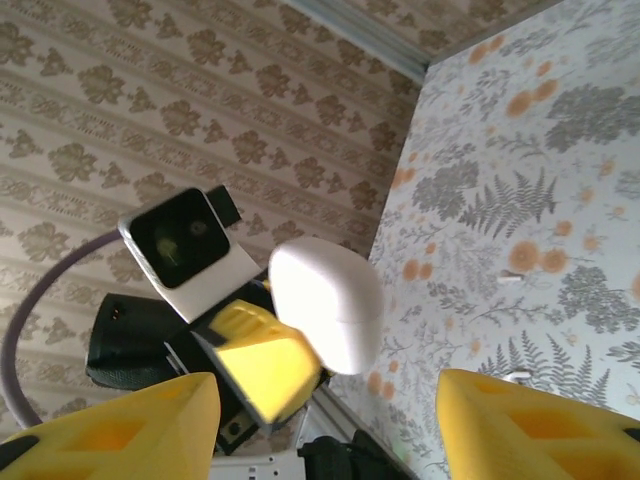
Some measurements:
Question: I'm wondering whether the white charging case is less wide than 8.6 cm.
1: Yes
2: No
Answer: 1

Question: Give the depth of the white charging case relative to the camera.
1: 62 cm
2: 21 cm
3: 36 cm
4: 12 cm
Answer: 4

